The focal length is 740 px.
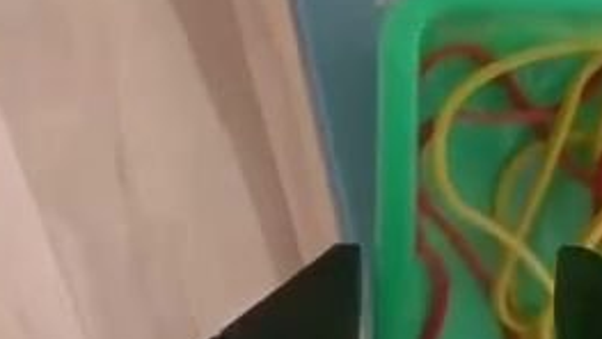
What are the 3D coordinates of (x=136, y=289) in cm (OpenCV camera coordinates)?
(-6.5, 4.8, 31.2)

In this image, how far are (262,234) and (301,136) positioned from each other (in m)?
0.044

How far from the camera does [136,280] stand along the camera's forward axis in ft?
1.019

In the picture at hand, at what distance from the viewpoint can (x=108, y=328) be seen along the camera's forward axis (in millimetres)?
315

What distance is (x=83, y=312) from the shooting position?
1.025 feet

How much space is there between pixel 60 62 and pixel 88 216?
0.196ft

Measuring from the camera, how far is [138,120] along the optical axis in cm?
29.2

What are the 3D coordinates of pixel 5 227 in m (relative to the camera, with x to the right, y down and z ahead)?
(-0.110, 0.022, 0.300)

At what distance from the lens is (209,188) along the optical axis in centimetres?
30.2

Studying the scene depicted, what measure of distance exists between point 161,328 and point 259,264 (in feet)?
0.157

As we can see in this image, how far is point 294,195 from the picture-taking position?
30.6 centimetres

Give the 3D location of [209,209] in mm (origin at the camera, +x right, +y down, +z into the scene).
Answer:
(-35, 16, 305)

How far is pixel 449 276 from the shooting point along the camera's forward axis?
0.508ft

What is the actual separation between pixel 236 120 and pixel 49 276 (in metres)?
0.095

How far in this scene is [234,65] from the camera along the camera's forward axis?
0.290m

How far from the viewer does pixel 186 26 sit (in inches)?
11.18

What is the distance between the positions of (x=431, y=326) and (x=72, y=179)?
0.182 metres
